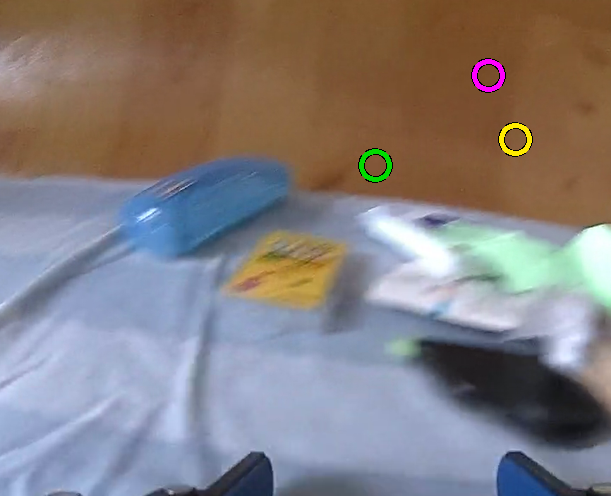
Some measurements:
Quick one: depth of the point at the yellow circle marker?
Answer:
Maybe 18.1 in.
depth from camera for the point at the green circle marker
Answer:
I'd say 18.5 in.
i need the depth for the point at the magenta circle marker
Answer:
17.2 in from the camera.
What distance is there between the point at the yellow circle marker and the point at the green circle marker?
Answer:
~5.3 in
